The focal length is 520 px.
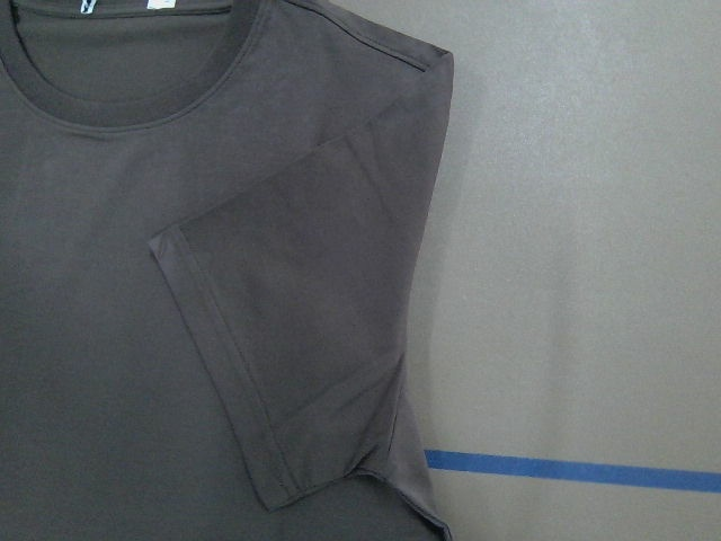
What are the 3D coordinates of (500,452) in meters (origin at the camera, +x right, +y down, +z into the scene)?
(0.076, 0.100, 0.284)

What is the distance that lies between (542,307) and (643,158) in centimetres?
10.3

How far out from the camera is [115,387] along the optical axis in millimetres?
314

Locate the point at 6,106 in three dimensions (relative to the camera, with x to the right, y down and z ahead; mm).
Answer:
(-240, -110, 350)

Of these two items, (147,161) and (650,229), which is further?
(147,161)

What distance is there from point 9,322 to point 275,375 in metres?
0.177

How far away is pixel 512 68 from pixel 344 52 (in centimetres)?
10.2

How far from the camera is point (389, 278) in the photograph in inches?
11.84

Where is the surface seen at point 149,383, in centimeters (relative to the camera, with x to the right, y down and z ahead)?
(-12.7, 6.9, 31.2)

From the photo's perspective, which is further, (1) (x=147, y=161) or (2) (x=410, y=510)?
(1) (x=147, y=161)

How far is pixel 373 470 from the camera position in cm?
28.3

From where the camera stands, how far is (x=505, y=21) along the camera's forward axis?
31.6 centimetres

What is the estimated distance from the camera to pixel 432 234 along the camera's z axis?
305 millimetres

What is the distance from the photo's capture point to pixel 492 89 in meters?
0.312

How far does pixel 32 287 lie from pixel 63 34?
0.566ft

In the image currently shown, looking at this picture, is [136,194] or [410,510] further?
[136,194]

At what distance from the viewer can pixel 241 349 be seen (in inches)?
12.05

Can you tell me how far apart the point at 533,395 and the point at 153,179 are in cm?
26.2

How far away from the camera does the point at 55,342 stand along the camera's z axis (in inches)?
12.72

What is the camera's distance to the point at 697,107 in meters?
0.296

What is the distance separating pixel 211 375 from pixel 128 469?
0.243 ft
